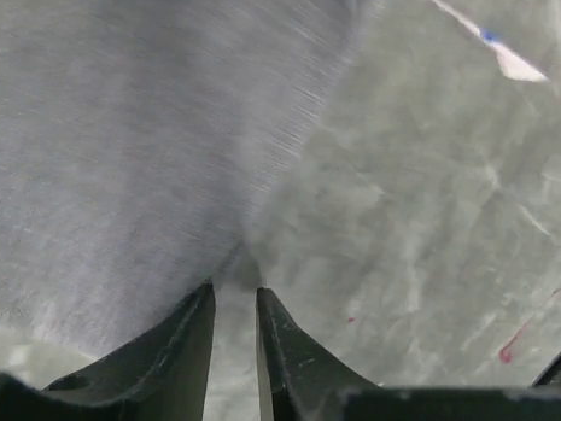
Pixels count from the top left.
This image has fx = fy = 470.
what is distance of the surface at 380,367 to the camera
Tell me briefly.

Roughly 7.4 inches.

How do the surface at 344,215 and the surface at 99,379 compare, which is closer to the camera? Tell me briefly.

The surface at 99,379.

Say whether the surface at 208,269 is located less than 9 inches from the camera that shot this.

Yes

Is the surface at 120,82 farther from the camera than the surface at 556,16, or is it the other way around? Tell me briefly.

That would be the surface at 556,16.

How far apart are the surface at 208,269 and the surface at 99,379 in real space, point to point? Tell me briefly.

approx 2.8 inches

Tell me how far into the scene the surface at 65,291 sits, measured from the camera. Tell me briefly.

I'd estimate 5.3 inches.

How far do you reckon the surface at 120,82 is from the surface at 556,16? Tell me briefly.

It comes to 4.9 inches.

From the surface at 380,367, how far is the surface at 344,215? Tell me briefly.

Just about 2.9 inches.

